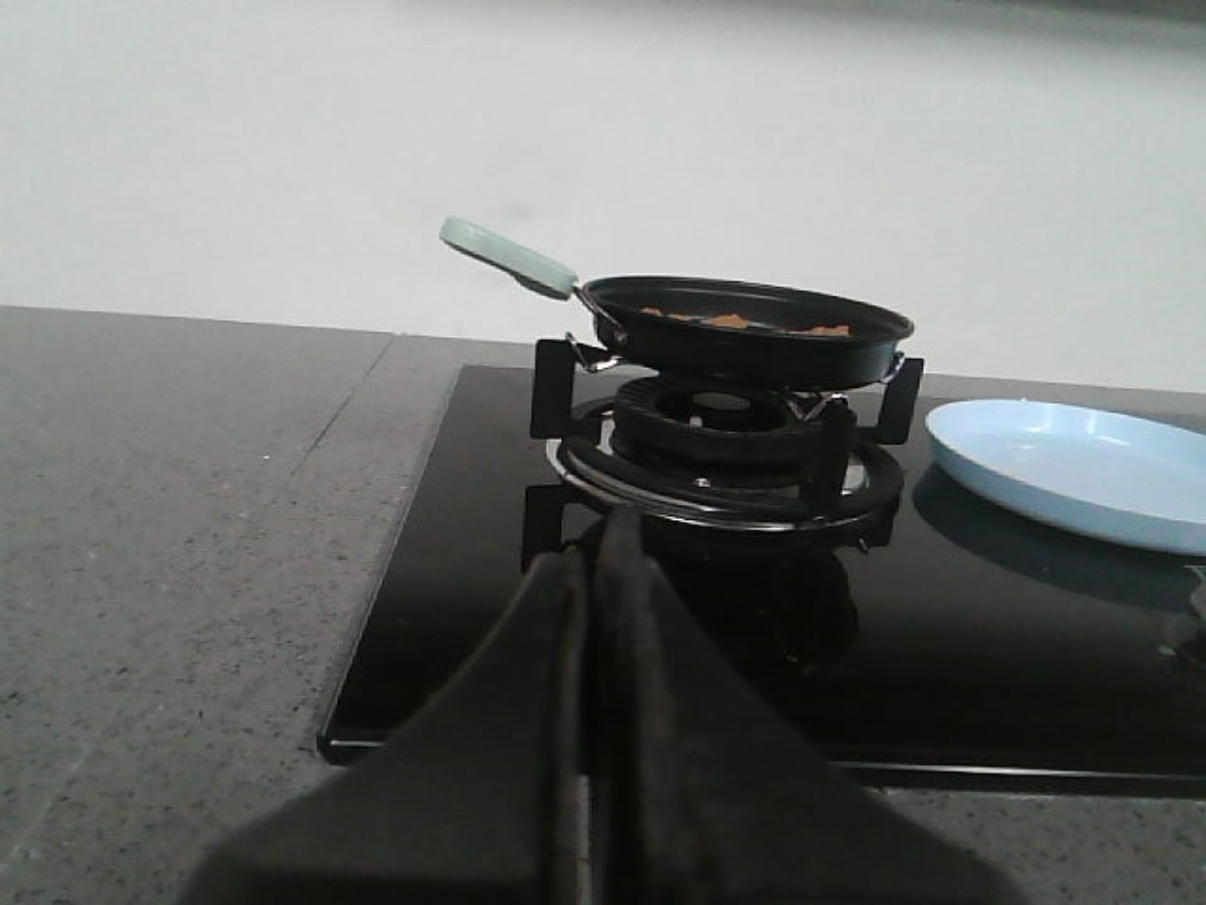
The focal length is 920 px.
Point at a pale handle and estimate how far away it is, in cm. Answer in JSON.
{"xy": [509, 255], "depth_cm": 39.6}
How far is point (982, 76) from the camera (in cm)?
70.5
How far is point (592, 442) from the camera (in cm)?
46.4
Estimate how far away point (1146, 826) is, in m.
0.253
